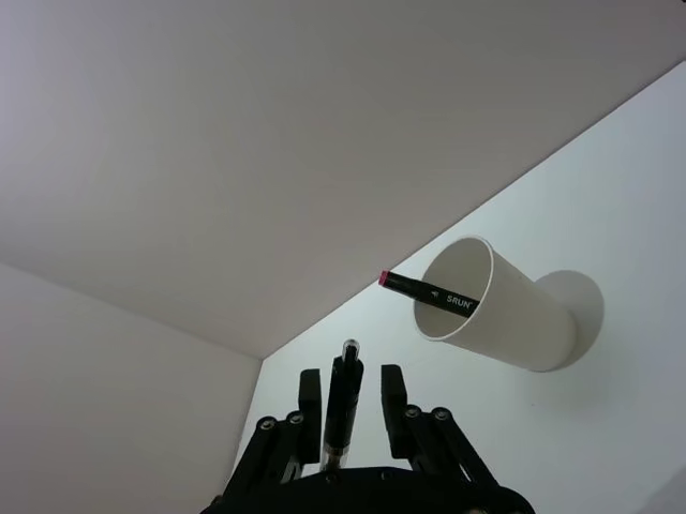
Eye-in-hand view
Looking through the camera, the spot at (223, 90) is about 46.4 cm away.
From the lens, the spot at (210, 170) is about 56.4 cm away.
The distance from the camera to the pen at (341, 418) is 15.6 cm.
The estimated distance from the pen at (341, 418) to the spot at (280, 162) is 42.7 cm.
